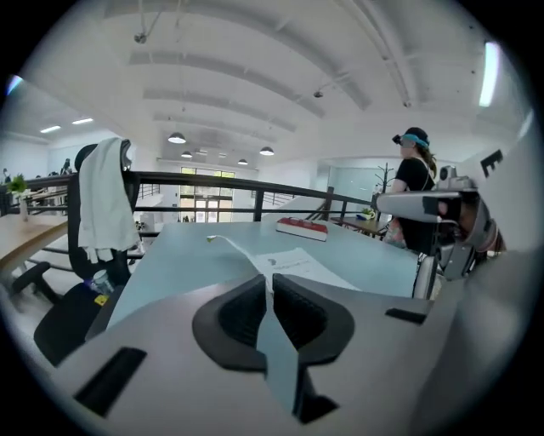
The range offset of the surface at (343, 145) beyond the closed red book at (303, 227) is 275.7 centimeters.
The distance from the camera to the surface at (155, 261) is 28.5 centimeters.
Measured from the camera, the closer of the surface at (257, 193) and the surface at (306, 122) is the surface at (257, 193).
